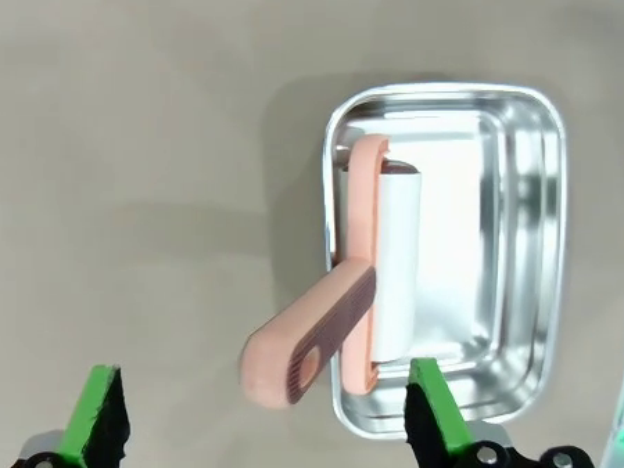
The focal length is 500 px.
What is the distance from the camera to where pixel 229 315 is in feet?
0.973

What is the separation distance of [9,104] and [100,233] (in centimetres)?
9.9

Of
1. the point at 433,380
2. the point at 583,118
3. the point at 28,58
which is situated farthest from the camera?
the point at 583,118

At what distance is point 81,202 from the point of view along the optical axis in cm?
27.4

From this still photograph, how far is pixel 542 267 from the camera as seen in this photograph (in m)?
0.264

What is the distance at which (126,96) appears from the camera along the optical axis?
26.5 centimetres

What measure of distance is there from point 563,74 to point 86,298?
0.332 metres

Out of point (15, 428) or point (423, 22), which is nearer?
point (423, 22)

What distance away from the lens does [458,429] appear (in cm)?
11.3

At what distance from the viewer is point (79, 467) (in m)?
0.095

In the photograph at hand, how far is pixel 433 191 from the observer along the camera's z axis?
292mm

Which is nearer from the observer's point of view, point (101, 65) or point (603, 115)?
point (101, 65)

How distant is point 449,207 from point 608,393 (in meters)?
0.215

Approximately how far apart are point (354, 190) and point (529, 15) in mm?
171

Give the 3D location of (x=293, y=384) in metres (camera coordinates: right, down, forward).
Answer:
(-0.005, 0.045, 0.146)

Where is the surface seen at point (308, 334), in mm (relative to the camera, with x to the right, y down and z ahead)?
(-1, 32, 156)

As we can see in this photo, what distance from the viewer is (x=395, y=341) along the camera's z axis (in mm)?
258
